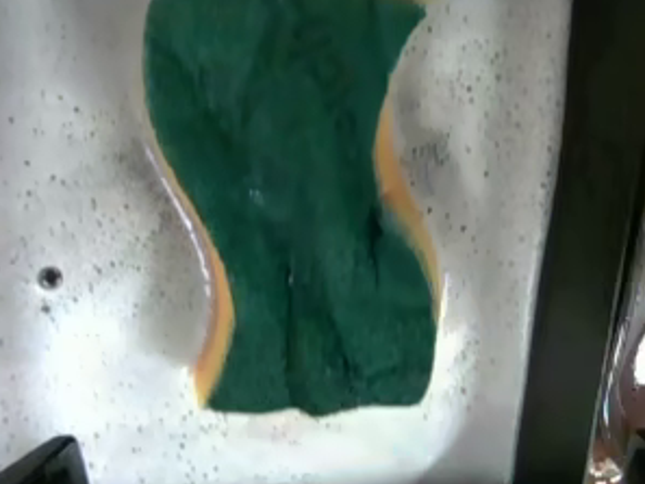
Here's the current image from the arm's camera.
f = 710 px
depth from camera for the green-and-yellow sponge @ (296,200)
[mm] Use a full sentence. The distance from the camera to the green-and-yellow sponge @ (296,200) is 178 millimetres.
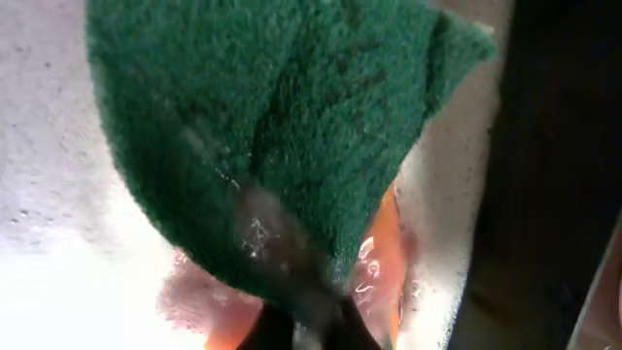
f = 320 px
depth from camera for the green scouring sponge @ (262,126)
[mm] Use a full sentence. The distance from the camera to the green scouring sponge @ (262,126) is 70 millimetres.
